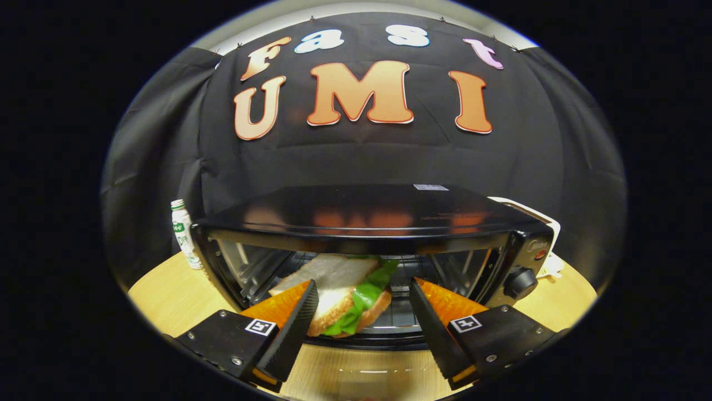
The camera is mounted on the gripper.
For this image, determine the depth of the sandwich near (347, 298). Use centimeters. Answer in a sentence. Measured from the camera, the sandwich near (347, 298) is 13.2 cm away.
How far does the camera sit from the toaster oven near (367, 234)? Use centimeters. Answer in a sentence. In camera coordinates, the toaster oven near (367, 234) has a depth of 10.2 cm.
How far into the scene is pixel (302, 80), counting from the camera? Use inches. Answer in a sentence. Pixel (302, 80) lies at roughly 18.4 in from the camera.
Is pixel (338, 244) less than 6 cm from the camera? no
